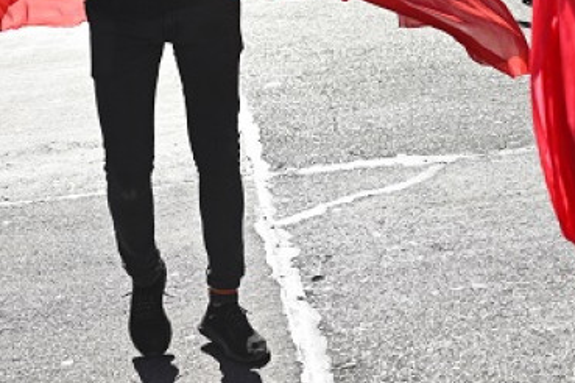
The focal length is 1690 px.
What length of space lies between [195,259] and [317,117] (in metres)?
2.49

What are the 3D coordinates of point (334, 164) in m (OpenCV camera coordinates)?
(0.20, -0.12, 7.39)

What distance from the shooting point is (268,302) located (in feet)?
17.9

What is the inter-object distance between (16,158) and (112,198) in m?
3.51

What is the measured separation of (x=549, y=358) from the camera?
4643mm

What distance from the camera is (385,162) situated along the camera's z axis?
7.31 metres

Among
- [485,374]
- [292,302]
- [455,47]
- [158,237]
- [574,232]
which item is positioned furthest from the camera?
[455,47]

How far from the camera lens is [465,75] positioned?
915 cm

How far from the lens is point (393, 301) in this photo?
5.31 meters

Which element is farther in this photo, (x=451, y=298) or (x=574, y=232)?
(x=451, y=298)

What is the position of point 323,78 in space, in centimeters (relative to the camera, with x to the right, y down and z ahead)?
(20, -64, 958)

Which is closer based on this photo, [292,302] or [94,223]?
[292,302]

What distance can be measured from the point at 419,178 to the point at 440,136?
2.54 feet

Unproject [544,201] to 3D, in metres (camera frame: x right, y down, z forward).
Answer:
(0.97, 0.04, 6.35)

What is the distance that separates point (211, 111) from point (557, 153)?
202cm

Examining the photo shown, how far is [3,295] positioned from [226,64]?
1.61 metres

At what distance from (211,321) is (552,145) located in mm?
2259

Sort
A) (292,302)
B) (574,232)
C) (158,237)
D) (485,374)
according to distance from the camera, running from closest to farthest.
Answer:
(574,232), (485,374), (292,302), (158,237)

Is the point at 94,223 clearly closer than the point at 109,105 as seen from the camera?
No

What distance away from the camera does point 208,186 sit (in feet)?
15.8

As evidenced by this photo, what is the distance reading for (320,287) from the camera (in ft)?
18.3

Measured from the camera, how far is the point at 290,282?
567cm

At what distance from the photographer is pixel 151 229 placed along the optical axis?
4.88m
